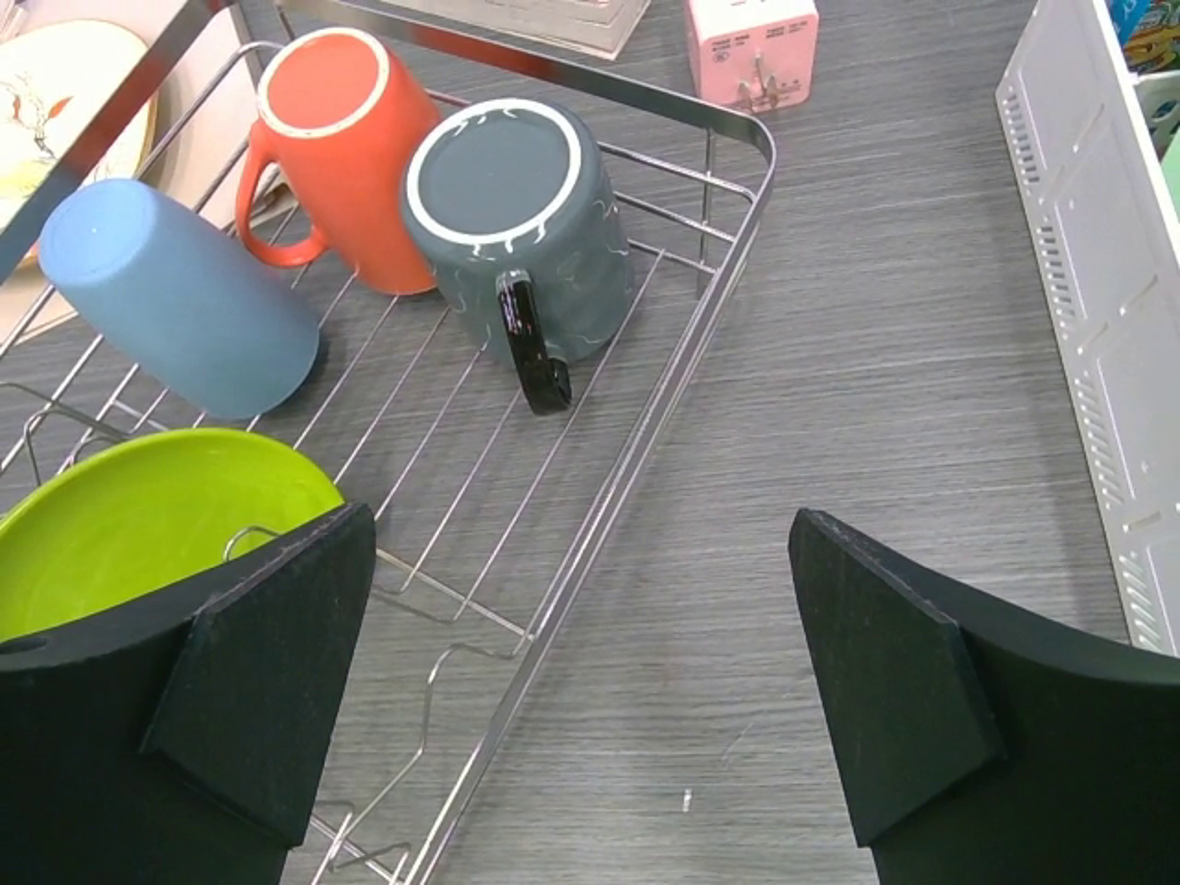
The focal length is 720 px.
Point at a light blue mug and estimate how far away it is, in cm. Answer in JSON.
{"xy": [174, 294], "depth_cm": 28.8}
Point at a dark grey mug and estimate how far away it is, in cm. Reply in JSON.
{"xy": [509, 211], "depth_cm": 27.2}
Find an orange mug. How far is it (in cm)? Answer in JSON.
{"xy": [345, 118], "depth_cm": 28.4}
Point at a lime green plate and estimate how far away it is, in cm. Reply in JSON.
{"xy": [144, 515], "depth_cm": 25.8}
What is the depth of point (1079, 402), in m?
0.32
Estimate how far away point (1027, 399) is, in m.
0.33
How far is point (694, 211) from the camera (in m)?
0.39
